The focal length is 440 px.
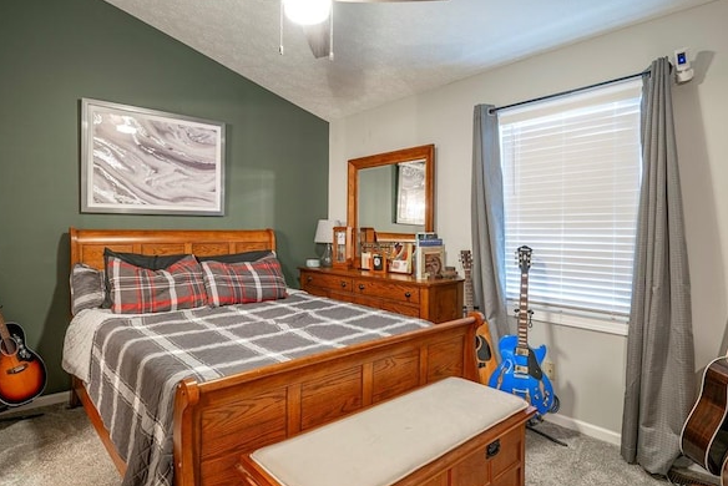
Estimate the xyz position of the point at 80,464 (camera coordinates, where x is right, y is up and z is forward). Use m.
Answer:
(-1.50, -1.17, 2.28)

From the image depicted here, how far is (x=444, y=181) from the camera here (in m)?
3.60

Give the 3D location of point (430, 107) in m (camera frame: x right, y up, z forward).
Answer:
(0.55, 1.12, 3.70)

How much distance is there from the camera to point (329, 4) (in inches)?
73.3

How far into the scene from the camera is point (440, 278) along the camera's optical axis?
3.40m

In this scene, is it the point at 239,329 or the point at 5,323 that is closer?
the point at 239,329

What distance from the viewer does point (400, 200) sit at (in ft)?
12.8

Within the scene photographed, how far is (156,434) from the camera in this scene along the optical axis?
61.3 inches

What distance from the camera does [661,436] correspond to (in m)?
2.31

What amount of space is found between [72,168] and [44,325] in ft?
3.74

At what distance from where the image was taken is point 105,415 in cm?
204

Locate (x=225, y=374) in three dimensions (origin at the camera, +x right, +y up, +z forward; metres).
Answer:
(-0.52, -0.50, 1.64)

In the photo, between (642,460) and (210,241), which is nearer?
(642,460)

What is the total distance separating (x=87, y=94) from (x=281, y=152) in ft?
5.35

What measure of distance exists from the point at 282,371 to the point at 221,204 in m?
2.53

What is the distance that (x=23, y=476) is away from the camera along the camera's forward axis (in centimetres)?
215

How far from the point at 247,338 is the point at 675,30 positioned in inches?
111

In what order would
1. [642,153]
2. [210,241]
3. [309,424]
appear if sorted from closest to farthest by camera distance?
1. [309,424]
2. [642,153]
3. [210,241]

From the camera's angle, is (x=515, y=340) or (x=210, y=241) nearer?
(x=515, y=340)

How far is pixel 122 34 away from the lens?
3.35m

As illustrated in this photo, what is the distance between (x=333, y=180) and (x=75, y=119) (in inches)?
90.8

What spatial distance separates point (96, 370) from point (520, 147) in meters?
2.97

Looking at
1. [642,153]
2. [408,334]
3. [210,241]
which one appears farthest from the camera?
[210,241]
